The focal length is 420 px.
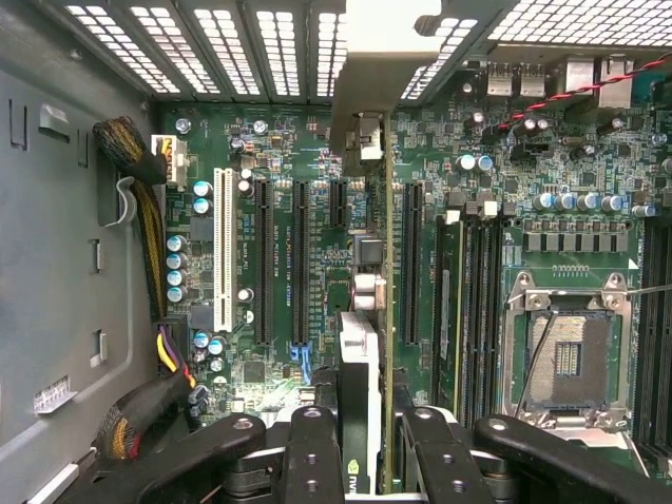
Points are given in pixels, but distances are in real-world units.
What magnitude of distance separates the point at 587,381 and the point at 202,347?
0.735 feet

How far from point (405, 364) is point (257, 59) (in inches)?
6.85

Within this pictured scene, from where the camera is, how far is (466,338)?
238mm

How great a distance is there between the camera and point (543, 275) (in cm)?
24.0

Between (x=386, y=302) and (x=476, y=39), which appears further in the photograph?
(x=476, y=39)

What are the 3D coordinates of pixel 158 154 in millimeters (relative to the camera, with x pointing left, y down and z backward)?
(80, -44, -187)

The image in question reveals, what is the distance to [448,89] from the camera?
23.0cm

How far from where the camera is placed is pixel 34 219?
13.2cm

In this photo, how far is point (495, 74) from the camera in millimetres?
218

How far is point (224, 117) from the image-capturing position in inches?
8.93

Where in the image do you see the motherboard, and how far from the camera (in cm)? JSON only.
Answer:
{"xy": [314, 126], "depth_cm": 23.0}

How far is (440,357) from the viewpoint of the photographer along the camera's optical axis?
0.778ft

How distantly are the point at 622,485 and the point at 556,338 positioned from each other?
0.587ft

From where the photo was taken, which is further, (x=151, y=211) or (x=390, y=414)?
(x=151, y=211)

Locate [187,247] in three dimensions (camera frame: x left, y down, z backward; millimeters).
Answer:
(82, -3, -227)

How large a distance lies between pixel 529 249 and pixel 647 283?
77mm

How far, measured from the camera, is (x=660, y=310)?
0.797 feet

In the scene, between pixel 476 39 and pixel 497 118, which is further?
pixel 497 118
